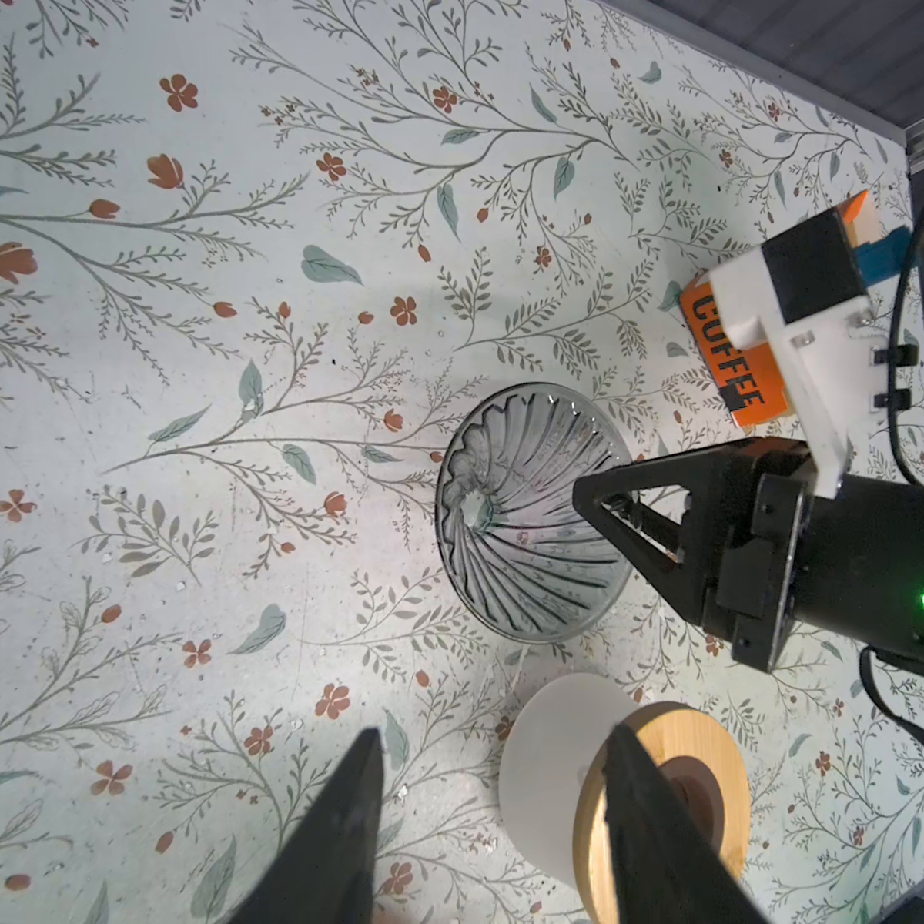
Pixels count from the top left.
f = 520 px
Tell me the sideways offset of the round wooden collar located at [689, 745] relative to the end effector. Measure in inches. right 3.7 inches
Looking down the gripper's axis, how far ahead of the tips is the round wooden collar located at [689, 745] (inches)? 3.9 inches
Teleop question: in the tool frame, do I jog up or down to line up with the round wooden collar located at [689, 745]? down
